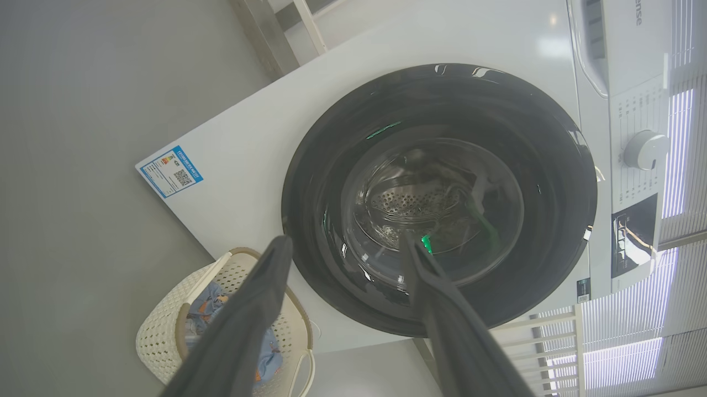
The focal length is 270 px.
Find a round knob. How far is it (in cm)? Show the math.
Location: (643, 150)
Edge pixels: (642, 170), (650, 130)
Span in the image = sqrt((650 - 642)^2 + (170 - 130)^2) = 41 px
True span ≈ 5.6 cm
Distance = focal length * true span / span in the image = 270 * 5.6 / 41 = 36.9 cm
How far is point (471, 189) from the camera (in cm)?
45.8
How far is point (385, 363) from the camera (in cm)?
130.3
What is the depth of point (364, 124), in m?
0.377
